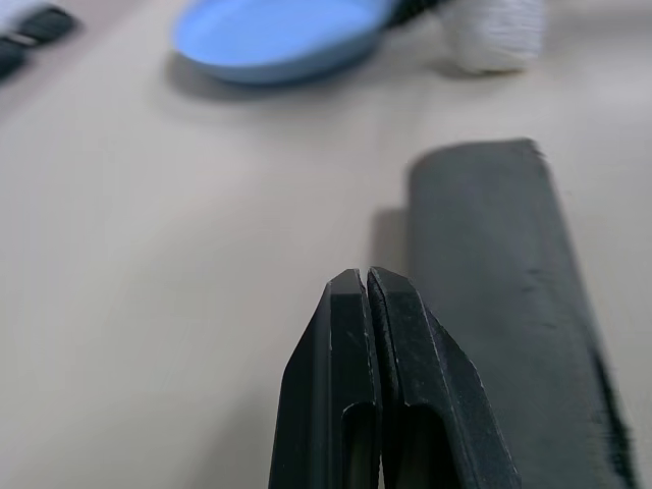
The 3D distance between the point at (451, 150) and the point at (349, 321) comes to 125 mm.
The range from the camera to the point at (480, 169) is 162 mm.
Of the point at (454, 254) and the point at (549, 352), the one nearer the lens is the point at (549, 352).
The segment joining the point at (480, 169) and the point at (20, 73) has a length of 492 mm.
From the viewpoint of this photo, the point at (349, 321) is 70 mm away.
